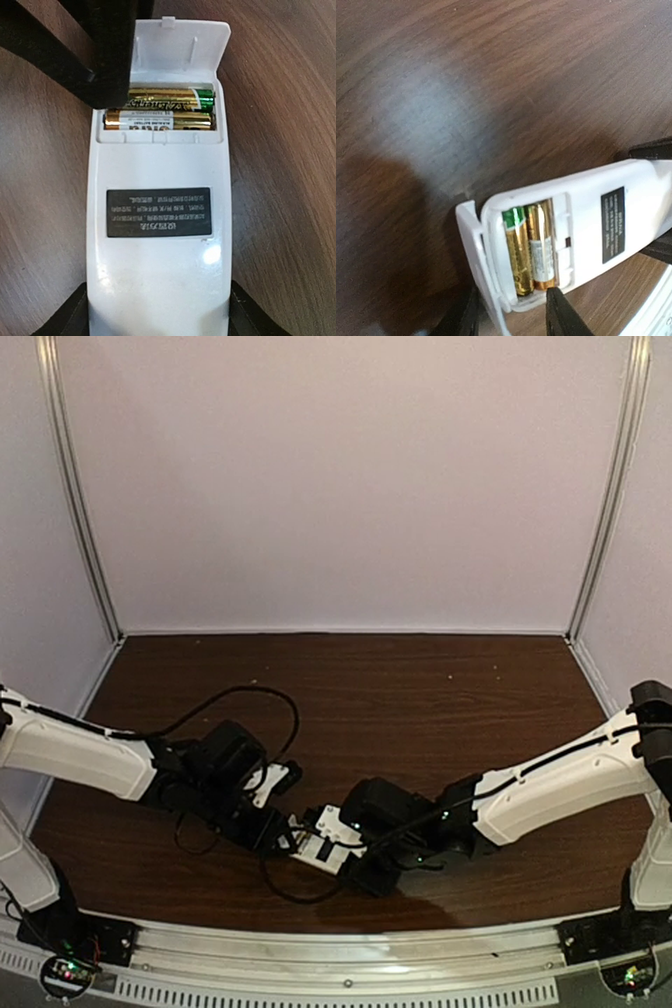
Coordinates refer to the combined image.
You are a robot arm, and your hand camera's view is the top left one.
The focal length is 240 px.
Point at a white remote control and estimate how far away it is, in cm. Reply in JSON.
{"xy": [158, 232], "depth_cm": 8.0}
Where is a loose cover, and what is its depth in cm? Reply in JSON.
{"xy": [182, 45], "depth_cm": 8.7}
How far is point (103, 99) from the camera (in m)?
0.08
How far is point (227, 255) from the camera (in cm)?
8.0
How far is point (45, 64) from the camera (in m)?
0.07
